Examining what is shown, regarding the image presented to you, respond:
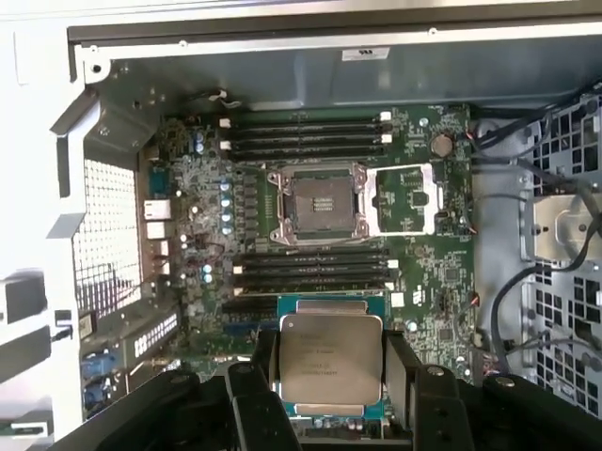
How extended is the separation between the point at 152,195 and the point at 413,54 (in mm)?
249

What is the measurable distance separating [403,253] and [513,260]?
0.117 meters

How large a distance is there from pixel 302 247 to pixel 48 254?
207mm

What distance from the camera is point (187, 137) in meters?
0.357

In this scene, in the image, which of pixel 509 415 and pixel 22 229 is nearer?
pixel 509 415

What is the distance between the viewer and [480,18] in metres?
0.203

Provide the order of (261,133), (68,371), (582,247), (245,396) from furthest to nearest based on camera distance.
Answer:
(261,133), (582,247), (68,371), (245,396)

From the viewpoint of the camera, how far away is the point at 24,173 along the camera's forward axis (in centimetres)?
38.3

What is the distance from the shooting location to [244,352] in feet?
0.991

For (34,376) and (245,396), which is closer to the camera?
(245,396)

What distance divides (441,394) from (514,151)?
350 millimetres

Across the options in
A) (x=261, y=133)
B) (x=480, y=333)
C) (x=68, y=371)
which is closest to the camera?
(x=68, y=371)

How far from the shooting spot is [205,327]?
36.4 cm

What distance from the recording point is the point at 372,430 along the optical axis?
1.164 feet

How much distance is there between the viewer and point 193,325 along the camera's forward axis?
1.197 ft

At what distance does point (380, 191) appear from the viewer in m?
0.358

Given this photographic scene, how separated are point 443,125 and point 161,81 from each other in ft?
0.833

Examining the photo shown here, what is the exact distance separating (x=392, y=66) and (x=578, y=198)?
17.0cm

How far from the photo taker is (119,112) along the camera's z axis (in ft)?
0.816

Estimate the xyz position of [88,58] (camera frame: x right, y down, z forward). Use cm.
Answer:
(-12.0, -9.7, 20.8)

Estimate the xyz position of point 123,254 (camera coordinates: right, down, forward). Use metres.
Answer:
(-0.143, 0.019, 0.297)

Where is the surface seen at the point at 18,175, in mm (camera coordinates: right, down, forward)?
(-296, -57, 383)
